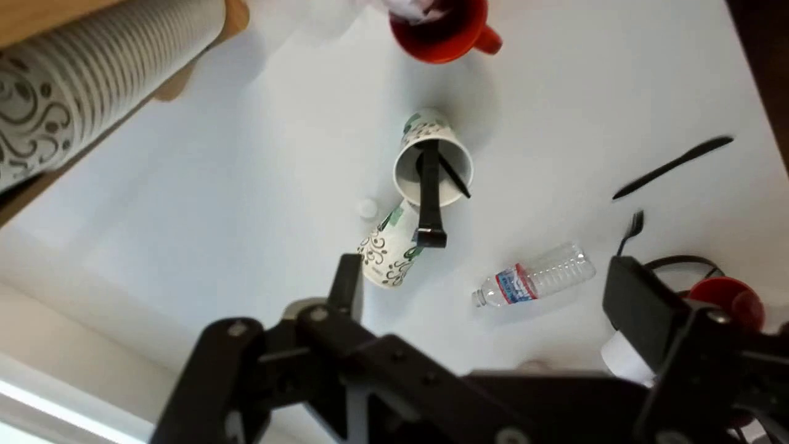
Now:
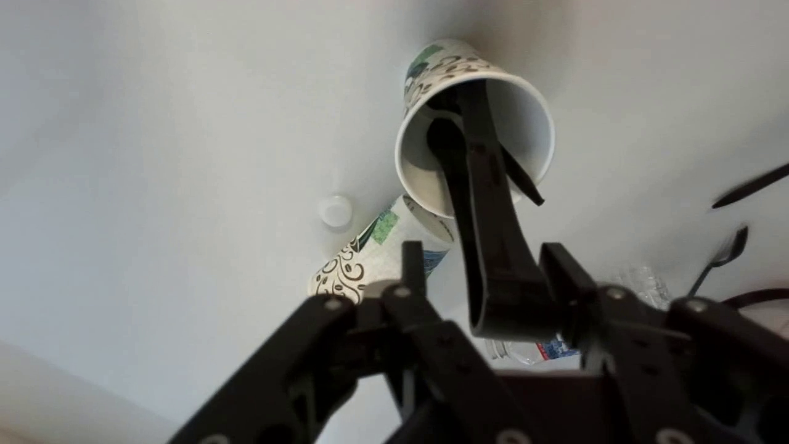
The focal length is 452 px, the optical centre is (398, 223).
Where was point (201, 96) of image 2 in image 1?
[290, 145]
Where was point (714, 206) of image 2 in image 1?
[613, 197]
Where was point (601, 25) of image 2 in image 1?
[514, 95]
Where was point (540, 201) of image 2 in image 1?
[469, 196]
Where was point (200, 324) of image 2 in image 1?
[283, 285]
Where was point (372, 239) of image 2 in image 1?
[389, 223]
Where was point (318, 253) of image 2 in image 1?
[358, 234]
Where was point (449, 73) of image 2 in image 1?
[418, 134]
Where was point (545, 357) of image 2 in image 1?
[508, 302]
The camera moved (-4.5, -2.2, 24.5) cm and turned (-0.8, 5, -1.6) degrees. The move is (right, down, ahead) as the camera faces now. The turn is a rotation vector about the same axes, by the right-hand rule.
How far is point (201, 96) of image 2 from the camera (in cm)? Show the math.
Match in image 1: (290, 145)
Lens distortion: small
With the camera's turn undone = (290, 145) rotated by (0.8, -5, 1.6) degrees = (249, 133)
Disparity in x = 249 - 201 = 48 px
Pixels from centre = 249 - 398 = -149 px
Depth = (focal length × move right - pixels from centre × move ahead) / disparity = (452 × (-4.5) - (-149) × 24.5) / 48 = (-2034 - (-3650.5)) / 48 = 1616.5 / 48 = 33.7 cm
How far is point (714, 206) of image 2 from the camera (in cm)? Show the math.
Match in image 1: (613, 197)
Lens distortion: small
With the camera's turn undone = (613, 197) rotated by (0.8, -5, 1.6) degrees = (567, 197)
Disparity in x = 567 - 714 = -147 px
Pixels from centre = 567 - 398 = 169 px
Depth = (focal length × move right - pixels from centre × move ahead) / disparity = (452 × (-4.5) - 169 × 24.5) / (-147) = (-2034 - 4140.5) / (-147) = -6174.5 / (-147) = 42.0 cm
